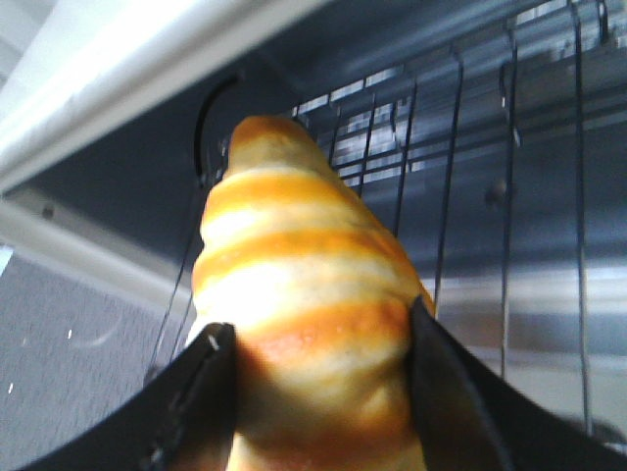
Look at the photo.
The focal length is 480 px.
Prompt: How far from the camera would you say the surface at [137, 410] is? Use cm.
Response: Estimated at 7.7 cm.

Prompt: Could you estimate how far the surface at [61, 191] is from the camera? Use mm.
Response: The surface at [61, 191] sits about 256 mm away.

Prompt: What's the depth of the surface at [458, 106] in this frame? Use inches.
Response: It's roughly 11.0 in from the lens.

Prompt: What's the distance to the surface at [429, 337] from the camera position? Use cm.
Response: The depth is 10.0 cm.

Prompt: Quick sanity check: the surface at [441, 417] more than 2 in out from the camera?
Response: yes

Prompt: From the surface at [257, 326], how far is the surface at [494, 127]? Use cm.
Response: approx 20.4 cm

